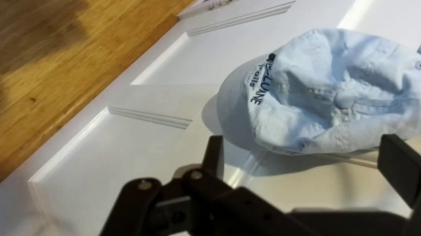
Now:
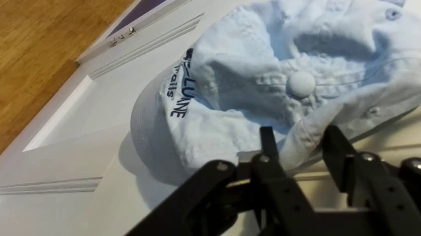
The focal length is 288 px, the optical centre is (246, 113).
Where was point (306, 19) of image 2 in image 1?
[359, 55]
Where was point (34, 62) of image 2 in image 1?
[146, 11]
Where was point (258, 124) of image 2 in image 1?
[309, 121]
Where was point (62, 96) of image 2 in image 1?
[163, 45]
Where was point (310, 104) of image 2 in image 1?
[347, 114]
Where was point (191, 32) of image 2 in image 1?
[281, 15]
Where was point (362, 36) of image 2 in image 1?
[394, 77]
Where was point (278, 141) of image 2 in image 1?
[319, 134]
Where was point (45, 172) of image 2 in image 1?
[148, 106]
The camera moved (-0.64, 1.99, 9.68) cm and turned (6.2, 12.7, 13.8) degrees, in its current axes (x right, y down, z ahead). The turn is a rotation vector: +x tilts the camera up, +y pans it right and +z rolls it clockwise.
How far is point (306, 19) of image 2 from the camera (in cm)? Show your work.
In image 1: (359, 55)
Lens distortion: small
With the camera's turn undone = (359, 55) rotated by (-6.2, -12.7, -13.8) degrees = (277, 73)
Disparity in y = 73 - 19 = 54 px
Pixels from centre = 73 - 113 = -40 px
Depth = (focal length · move down - pixels from centre · move ahead) / disparity = (288 · 1.99 - (-40) · 9.68) / 54 = (573.12 - (-387.2)) / 54 = 960.32 / 54 = 17.8 cm
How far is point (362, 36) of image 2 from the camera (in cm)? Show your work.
In image 1: (394, 77)
Lens distortion: small
With the camera's turn undone = (394, 77) rotated by (-6.2, -12.7, -13.8) degrees = (312, 86)
Disparity in x = 312 - 362 = -50 px
Pixels from centre = 312 - 246 = 66 px
Depth = (focal length · move right - pixels from centre · move ahead) / disparity = (288 · (-0.64) - 66 · 9.68) / (-50) = (-184.32 - 638.88) / (-50) = -823.2 / (-50) = 16.5 cm
